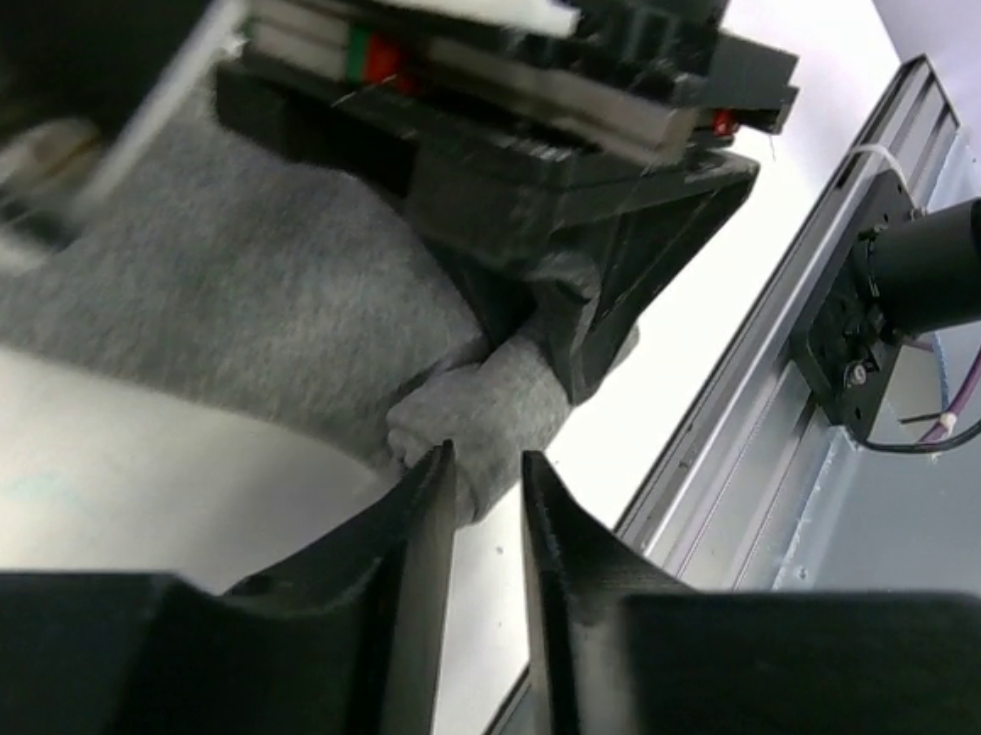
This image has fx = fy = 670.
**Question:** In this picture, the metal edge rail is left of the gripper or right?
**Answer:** right

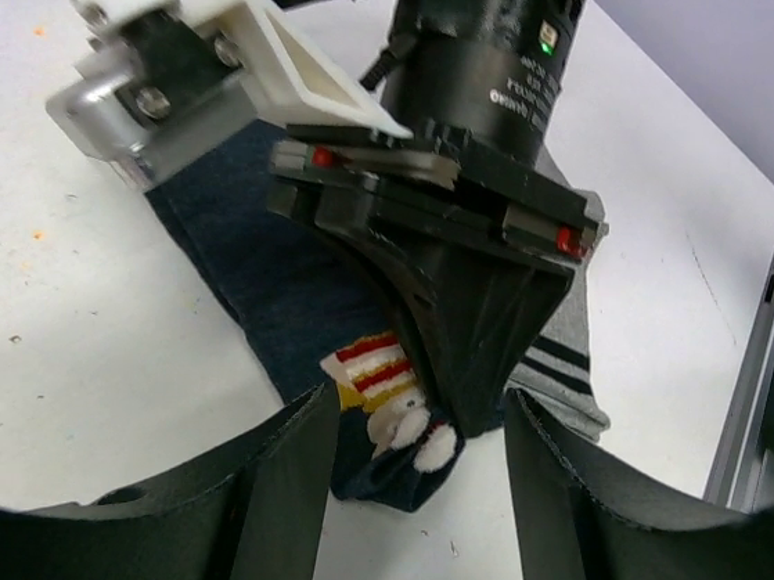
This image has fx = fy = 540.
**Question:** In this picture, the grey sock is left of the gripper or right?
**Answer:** right

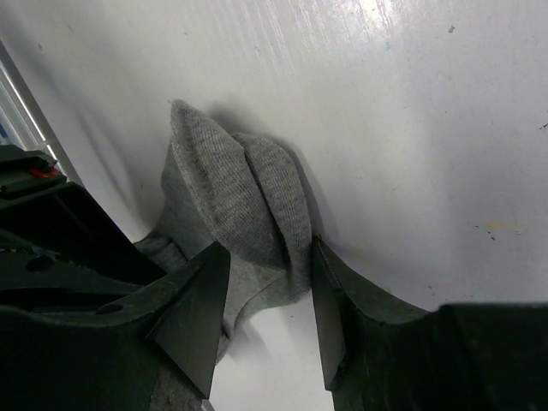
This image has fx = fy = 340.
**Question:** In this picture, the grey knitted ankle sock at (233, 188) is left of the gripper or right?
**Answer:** left

